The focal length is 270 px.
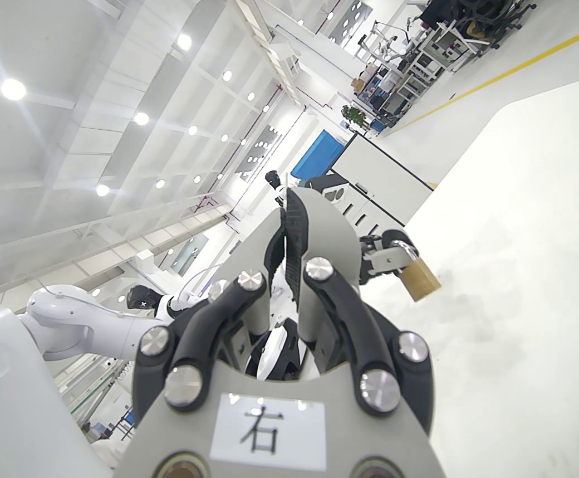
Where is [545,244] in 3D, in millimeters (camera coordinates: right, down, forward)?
(253, 6, 265)

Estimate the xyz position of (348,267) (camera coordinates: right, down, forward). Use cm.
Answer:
(2.2, 1.0, 9.8)

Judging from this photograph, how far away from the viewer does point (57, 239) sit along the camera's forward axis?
12.132 ft

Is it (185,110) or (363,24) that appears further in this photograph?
(363,24)

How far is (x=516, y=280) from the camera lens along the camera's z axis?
273 millimetres

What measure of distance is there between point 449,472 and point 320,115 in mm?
6092

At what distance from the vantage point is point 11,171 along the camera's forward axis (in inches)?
102.58

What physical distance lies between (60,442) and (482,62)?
189.49 inches

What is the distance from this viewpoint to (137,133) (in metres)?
3.670

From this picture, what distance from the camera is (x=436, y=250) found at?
0.434 m

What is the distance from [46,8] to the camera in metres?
1.872

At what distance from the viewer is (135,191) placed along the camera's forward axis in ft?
14.559

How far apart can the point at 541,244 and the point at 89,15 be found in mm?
3755

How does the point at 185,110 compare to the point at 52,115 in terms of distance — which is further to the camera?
the point at 185,110

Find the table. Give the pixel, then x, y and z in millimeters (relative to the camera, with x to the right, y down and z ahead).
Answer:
(525, 203), at (283, -42, 319)

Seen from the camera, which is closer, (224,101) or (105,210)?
(105,210)

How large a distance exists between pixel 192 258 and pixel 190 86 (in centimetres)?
364.7

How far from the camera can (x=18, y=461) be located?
0.923 ft
